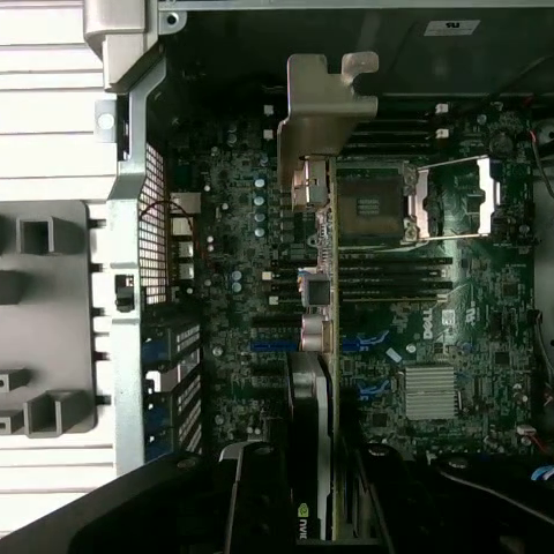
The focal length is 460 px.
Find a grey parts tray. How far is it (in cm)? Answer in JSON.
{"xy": [4, 366], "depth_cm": 40.2}
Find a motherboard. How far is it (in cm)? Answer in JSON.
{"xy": [432, 207], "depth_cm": 38.7}
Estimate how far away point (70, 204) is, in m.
0.403
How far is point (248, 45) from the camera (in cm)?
28.9
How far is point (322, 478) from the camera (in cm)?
13.4
